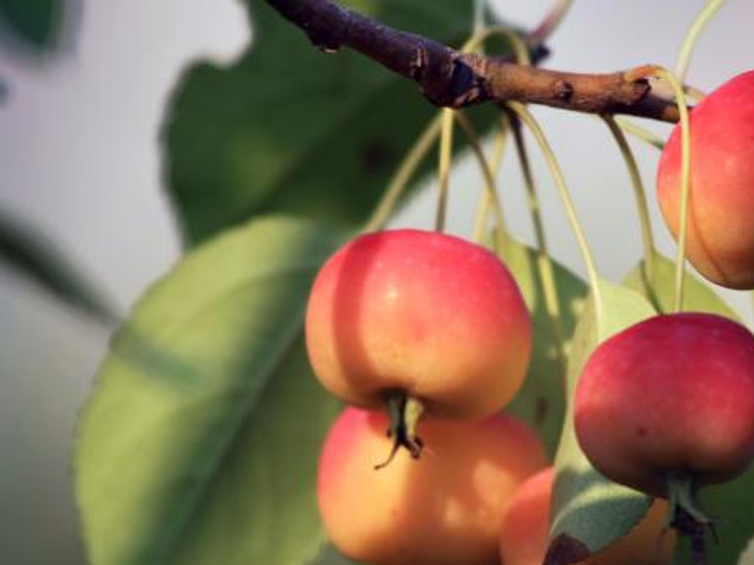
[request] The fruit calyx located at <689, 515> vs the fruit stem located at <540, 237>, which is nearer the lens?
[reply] fruit calyx
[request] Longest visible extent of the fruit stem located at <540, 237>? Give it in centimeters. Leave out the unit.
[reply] 3.7
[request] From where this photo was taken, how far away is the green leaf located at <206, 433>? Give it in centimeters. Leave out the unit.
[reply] 34.1
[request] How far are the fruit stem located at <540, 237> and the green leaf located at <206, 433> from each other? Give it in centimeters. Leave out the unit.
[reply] 6.1
